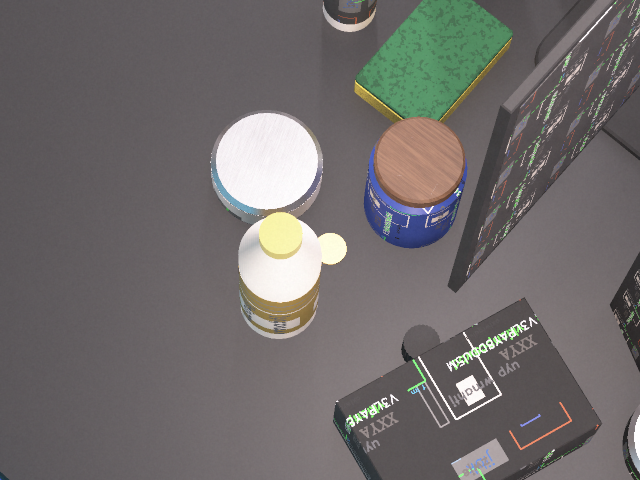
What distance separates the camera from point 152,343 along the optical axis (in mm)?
1678

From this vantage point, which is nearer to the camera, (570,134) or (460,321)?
(570,134)

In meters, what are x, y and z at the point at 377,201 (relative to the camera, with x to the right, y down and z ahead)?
(0.042, -0.028, 1.636)

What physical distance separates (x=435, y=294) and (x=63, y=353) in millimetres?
284

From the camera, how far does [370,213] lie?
66.16 inches

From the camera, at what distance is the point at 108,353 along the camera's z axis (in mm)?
1675

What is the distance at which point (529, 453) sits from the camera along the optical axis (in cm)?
159.1

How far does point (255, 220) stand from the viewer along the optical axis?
1.690 metres

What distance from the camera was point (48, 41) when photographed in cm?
174.7

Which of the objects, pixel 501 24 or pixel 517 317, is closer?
pixel 517 317

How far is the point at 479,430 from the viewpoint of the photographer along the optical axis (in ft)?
5.233

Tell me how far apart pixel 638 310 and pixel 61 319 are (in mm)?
431

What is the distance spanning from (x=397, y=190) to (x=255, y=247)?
121 mm

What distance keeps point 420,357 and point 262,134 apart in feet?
0.714

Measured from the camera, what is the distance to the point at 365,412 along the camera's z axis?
5.239 ft

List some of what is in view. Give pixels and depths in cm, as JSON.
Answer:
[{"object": "can", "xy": [266, 166], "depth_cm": 168.4}, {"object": "box", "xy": [471, 407], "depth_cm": 160.0}]

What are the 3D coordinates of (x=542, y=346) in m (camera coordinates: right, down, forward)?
(0.161, 0.077, 1.614)

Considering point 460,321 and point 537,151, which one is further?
point 460,321
